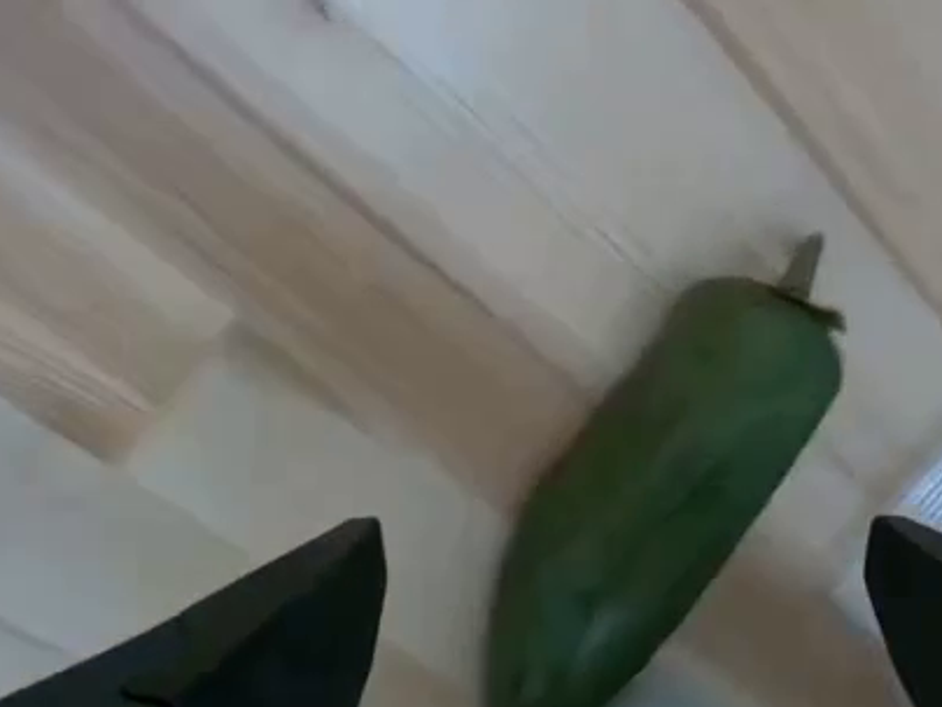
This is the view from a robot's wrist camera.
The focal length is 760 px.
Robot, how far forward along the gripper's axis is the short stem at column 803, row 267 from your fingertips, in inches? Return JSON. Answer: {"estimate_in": 3}
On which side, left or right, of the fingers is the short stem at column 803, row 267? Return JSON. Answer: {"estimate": "right"}
